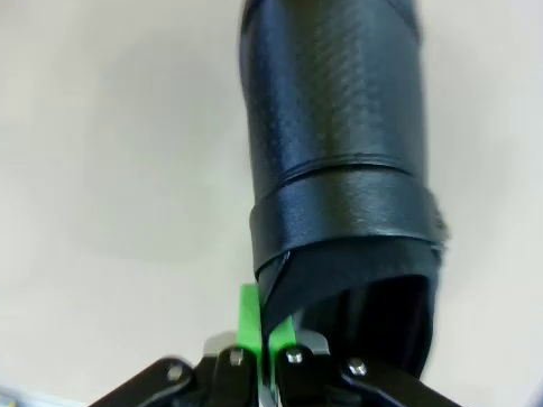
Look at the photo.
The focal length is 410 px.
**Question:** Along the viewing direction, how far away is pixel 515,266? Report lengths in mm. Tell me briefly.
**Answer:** About 343 mm from the camera.

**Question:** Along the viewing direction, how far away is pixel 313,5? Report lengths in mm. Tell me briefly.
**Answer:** About 127 mm from the camera.

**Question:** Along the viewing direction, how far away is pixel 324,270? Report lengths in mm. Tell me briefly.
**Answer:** About 112 mm from the camera.

